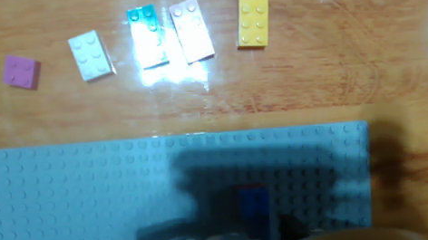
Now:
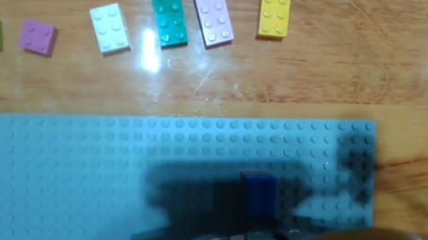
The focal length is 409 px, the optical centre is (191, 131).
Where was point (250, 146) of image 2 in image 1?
[241, 158]
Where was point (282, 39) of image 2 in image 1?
[264, 47]
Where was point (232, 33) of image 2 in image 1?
[212, 47]
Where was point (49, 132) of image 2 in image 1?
[42, 163]
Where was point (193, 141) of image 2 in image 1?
[184, 159]
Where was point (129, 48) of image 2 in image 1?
[112, 73]
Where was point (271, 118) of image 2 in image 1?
[261, 128]
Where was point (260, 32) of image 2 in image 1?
[240, 43]
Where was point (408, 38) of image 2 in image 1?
[395, 33]
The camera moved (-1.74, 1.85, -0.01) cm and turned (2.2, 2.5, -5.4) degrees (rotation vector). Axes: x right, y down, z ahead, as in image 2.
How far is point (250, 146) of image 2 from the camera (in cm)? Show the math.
In image 1: (241, 158)
Lens distortion: small
Corrected for the turn = (241, 158) rotated by (-2.2, -2.5, 5.4) degrees = (220, 177)
Shift in y = 177 - 146 = 31 px
Pixels from centre = 177 - 131 = 46 px
Depth = (focal length * move down - pixels from centre * move ahead) / shift = (409 * 1.85 - 46 * (-0.01)) / 31 = (756.65 - (-0.46)) / 31 = 757.11 / 31 = 24.4 cm
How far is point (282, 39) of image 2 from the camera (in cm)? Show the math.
In image 1: (264, 47)
Lens distortion: small
Corrected for the turn = (264, 47) rotated by (-2.2, -2.5, 5.4) degrees = (252, 70)
Shift in y = 70 - 39 = 31 px
Pixels from centre = 70 - 131 = -61 px
Depth = (focal length * move down - pixels from centre * move ahead) / shift = (409 * 1.85 - (-61) * (-0.01)) / 31 = (756.65 - 0.61) / 31 = 756.04 / 31 = 24.4 cm
